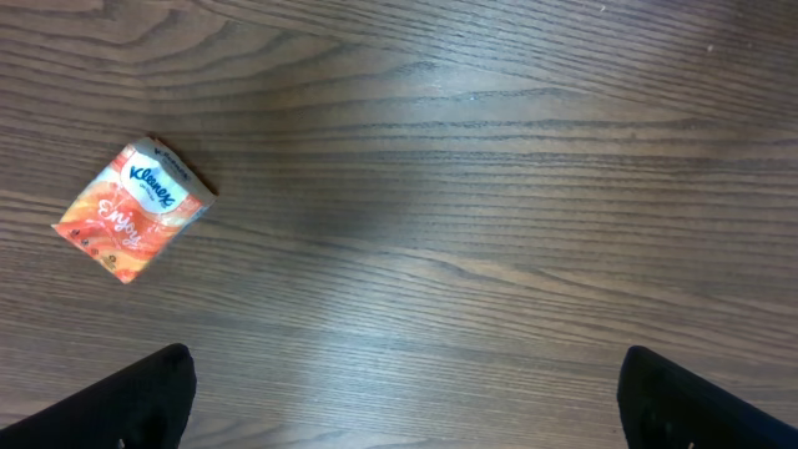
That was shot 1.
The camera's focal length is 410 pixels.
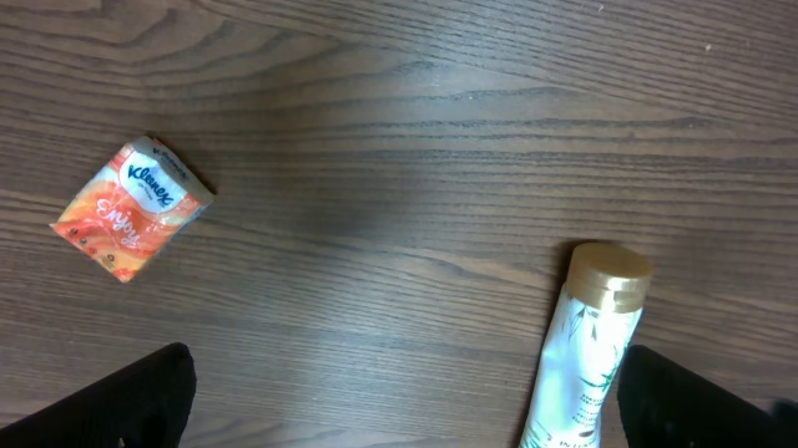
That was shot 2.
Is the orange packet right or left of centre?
Left.

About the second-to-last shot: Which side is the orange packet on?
Left.

